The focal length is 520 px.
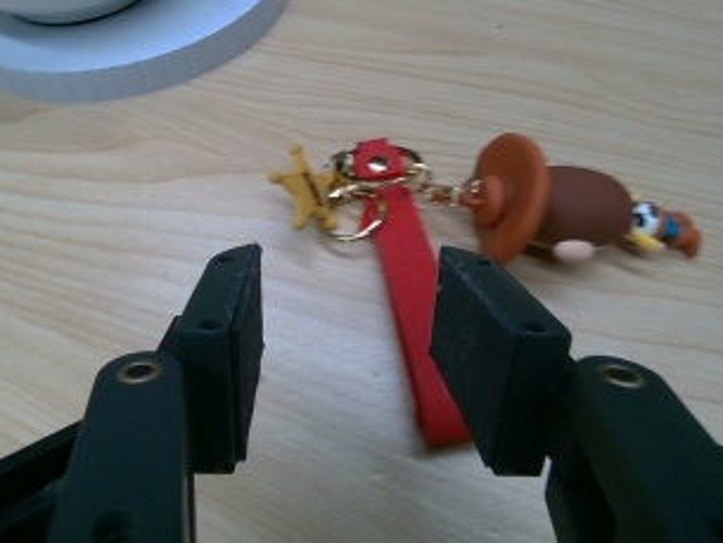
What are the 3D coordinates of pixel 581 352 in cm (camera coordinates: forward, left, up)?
(15.3, -6.2, -2.3)

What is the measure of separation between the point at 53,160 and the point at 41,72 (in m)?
0.040

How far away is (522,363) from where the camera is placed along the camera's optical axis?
0.248 feet

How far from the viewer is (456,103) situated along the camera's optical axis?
21.1 centimetres

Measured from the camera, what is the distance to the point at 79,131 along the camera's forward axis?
198 millimetres

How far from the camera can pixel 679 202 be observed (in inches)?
7.28

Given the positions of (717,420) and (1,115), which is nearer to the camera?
(717,420)

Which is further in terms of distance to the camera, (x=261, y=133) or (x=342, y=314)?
(x=261, y=133)

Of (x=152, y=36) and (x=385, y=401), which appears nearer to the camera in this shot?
(x=385, y=401)

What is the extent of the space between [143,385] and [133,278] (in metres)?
0.109

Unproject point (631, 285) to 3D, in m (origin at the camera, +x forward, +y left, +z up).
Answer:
(0.166, -0.082, -0.004)

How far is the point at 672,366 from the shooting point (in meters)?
0.152

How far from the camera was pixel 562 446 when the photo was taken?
0.243 ft

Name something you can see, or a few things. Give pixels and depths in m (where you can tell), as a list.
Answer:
- yellow star charm (309, 190): 0.165 m
- gold ring (363, 205)

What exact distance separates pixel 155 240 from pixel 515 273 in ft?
0.389

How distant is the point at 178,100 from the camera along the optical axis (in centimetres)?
20.9

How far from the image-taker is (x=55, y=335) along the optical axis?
14.9 cm

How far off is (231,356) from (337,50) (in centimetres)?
19.2
